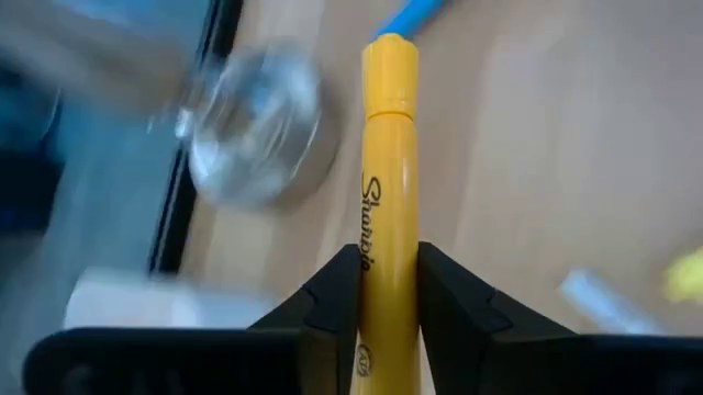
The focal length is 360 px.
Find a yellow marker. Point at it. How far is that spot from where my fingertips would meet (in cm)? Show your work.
Where the fingertips would meet: at (388, 263), depth ≈ 11.0 cm
Yellow marker: at (387, 365), depth ≈ 8.7 cm
Forward = object depth − fingertip depth = 8.7 − 11.0 = -2.3 cm
Right of the fingertips ≈ -0.2 cm
Down from the fingertips ≈ 2.2 cm
Distance = √(forward² + right² + down²) = √((-2.3)² + (-0.2)² + 2.2²) = 3.2 cm
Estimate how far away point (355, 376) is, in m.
0.092
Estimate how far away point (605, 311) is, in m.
0.177
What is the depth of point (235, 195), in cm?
24.4
